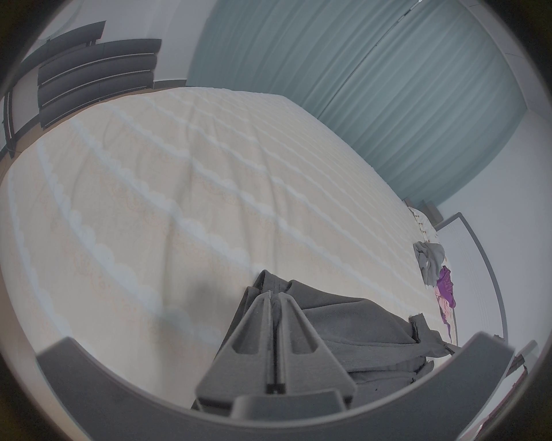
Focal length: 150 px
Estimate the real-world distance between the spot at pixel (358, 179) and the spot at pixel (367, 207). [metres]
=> 0.181 m
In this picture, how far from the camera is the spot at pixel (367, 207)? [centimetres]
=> 42.4 cm
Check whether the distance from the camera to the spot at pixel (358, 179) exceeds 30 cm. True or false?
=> True
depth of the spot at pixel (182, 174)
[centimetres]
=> 16.4 cm
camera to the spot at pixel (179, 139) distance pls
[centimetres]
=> 19.2 cm
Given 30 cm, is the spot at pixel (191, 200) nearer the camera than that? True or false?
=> True
